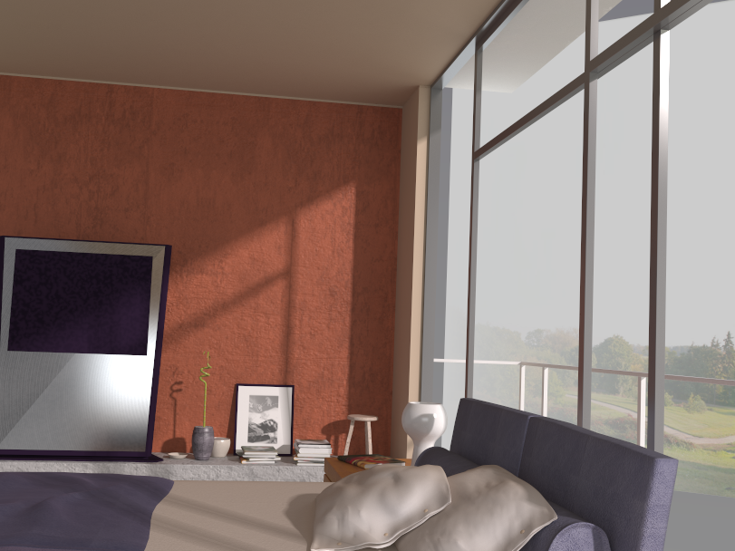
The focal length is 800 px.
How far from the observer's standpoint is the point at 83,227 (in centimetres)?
621

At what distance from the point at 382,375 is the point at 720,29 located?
61.4ft

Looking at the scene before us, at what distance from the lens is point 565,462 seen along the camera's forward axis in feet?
8.09

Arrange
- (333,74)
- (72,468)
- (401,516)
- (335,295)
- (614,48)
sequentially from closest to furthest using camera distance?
(401,516), (614,48), (72,468), (333,74), (335,295)

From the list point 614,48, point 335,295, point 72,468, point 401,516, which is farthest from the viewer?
point 335,295

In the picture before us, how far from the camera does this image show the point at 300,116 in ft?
21.6

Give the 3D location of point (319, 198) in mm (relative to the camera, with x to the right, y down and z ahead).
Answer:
(-392, -631, 6552)

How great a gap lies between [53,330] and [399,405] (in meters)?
2.64

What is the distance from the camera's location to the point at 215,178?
21.1ft

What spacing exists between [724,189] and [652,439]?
65.3 feet

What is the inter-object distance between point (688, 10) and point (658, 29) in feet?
0.58

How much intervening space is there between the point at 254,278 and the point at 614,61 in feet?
12.3

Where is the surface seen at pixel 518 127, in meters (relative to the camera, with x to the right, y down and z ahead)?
(0.82, -0.80, 4.38)

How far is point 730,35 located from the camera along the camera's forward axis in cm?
2111

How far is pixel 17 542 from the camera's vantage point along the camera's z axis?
2.19 metres

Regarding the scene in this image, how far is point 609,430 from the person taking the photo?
21.7 meters

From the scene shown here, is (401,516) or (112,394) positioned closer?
(401,516)

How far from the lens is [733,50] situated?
21.0 meters

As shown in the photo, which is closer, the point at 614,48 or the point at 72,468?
the point at 614,48

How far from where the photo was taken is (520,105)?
935 inches

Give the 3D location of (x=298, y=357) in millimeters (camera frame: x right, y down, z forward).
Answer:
(-553, 658, 6427)

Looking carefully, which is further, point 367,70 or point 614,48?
point 367,70

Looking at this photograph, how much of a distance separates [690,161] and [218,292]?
18049mm
